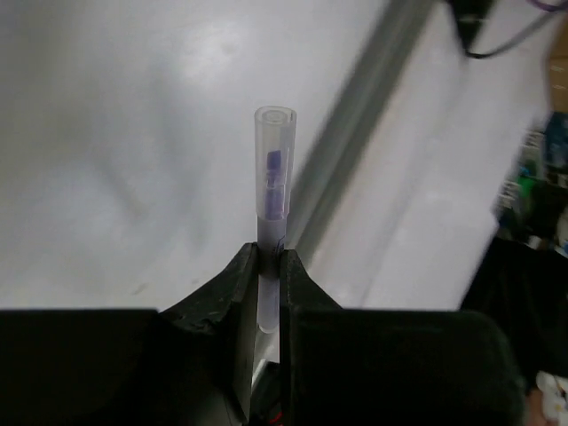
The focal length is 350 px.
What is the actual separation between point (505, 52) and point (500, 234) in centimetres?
54.5

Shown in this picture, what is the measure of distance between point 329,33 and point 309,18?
25 mm

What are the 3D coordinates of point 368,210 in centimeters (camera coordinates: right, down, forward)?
(9.3, -0.6, 38.2)

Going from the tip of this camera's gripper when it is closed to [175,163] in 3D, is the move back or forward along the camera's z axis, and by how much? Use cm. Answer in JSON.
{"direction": "forward", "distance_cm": 6.7}

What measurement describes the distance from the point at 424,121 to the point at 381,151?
92 millimetres

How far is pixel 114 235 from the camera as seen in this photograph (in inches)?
8.02

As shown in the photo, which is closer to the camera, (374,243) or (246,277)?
(246,277)

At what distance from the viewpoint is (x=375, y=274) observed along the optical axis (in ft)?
1.47

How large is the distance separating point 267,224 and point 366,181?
0.25m

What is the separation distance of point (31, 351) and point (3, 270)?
181 millimetres

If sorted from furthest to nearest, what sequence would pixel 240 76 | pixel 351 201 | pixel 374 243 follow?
pixel 374 243 → pixel 351 201 → pixel 240 76

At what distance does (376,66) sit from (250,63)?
156 millimetres

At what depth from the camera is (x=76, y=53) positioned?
0.540 ft

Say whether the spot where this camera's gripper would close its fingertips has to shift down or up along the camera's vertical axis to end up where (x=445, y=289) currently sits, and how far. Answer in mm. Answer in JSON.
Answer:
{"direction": "down", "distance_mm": 128}

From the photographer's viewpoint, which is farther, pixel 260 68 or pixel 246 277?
pixel 260 68

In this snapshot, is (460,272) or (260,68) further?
(460,272)

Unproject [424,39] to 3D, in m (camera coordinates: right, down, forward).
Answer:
(0.145, -0.182, 0.356)

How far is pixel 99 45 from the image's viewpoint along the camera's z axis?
0.557 ft

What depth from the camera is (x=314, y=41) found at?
26.3cm

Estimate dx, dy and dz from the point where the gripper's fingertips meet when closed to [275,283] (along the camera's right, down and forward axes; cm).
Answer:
(0.4, 0.3, -4.8)

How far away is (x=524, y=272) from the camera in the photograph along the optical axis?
86.3 cm

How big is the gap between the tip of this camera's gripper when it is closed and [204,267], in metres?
0.12

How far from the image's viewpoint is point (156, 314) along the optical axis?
0.04 m

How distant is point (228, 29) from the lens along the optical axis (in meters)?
0.21

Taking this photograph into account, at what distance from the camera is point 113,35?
172mm

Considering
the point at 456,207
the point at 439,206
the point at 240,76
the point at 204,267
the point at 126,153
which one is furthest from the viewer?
the point at 456,207

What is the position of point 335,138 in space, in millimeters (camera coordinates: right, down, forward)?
(47, -71, 320)
